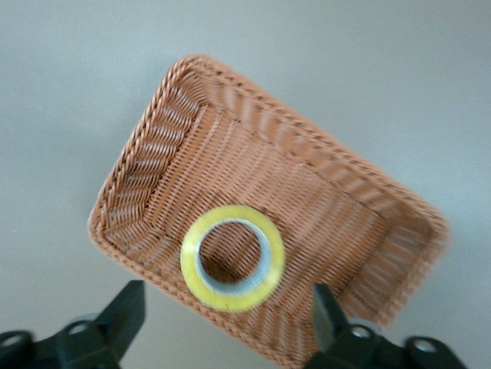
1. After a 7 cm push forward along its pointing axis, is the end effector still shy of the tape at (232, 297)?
Yes.
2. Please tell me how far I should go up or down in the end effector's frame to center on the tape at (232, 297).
Move the gripper 5.7 cm down.
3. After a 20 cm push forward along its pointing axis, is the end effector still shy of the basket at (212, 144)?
No.
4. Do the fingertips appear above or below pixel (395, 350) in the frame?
The fingertips appear above pixel (395, 350) in the frame.
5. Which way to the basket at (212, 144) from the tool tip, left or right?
Looks like left.
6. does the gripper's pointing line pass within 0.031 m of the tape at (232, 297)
No.
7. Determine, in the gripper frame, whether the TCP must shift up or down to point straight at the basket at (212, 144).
The gripper should go up.
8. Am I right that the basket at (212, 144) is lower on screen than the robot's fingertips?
No.
